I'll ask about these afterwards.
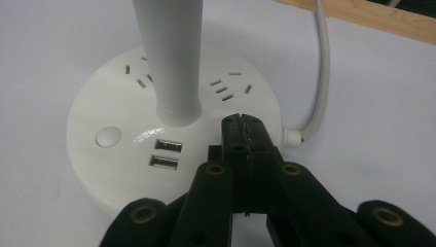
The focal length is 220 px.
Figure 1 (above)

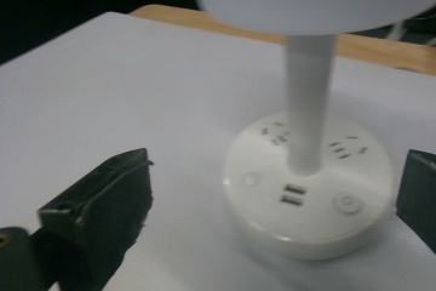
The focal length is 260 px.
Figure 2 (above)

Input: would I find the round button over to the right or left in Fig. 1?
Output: left
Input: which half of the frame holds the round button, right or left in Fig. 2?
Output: right
